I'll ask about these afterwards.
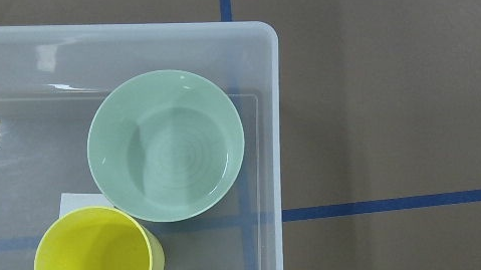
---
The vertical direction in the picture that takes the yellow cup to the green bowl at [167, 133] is up.
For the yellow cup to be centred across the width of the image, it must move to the right.
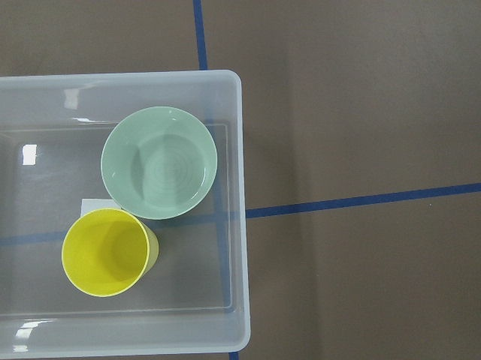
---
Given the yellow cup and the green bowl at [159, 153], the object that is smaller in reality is the yellow cup.
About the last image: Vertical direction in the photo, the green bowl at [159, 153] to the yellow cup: down.
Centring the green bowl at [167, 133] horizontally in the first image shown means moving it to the right.
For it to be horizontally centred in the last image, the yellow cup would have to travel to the right.
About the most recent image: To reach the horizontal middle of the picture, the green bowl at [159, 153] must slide right.
